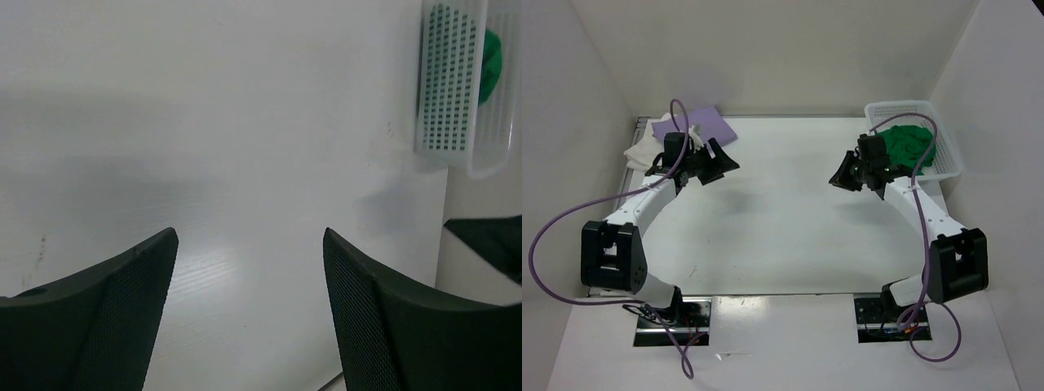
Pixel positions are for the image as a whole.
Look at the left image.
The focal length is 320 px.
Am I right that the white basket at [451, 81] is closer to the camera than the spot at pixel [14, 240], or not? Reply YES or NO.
NO.
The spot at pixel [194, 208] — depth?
Around 29.9 cm.
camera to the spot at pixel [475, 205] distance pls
Depth: 72.2 cm.
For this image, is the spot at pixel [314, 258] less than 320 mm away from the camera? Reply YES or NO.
NO.
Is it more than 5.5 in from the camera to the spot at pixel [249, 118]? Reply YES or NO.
YES.
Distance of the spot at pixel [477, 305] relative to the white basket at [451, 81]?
roughly 55.5 cm
